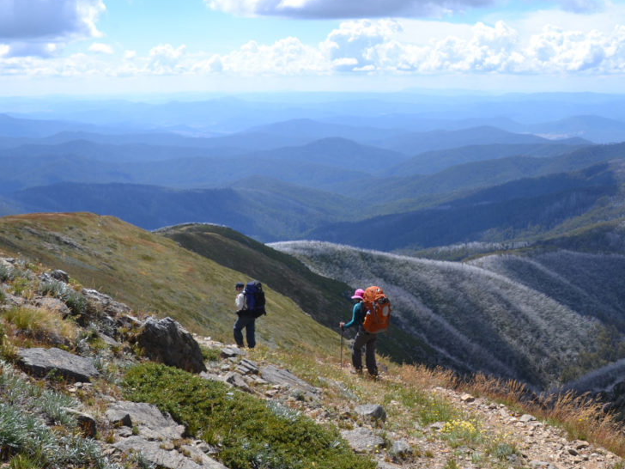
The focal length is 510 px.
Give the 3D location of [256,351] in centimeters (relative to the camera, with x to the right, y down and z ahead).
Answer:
(-183, 395, 1761)

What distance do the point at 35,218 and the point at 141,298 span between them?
1772cm

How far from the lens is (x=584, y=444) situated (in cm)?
1070

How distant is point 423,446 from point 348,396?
3203mm

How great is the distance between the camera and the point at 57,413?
7359mm

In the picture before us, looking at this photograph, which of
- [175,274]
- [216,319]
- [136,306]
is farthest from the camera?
[175,274]

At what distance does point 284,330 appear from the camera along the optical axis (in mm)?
43043

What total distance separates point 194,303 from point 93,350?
1074 inches

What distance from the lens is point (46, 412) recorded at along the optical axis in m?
7.42

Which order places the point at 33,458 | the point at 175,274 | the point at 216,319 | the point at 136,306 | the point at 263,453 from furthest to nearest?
the point at 175,274, the point at 216,319, the point at 136,306, the point at 263,453, the point at 33,458

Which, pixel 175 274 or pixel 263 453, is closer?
pixel 263 453

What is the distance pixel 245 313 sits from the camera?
2158 cm

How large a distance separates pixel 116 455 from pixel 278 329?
35100 mm

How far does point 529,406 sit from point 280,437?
8582 millimetres

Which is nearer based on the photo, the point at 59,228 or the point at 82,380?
the point at 82,380

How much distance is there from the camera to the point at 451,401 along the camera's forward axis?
14.6m

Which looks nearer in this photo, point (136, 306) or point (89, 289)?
point (89, 289)

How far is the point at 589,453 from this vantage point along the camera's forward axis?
10376mm

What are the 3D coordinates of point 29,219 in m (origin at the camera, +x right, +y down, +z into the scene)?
(-22.80, -1.24, 44.85)

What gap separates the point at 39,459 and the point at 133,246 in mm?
44218

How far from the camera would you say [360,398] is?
13.6 m

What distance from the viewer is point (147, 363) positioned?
35.8 feet

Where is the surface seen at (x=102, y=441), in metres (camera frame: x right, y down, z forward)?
(-2.79, 2.79, 7.35)
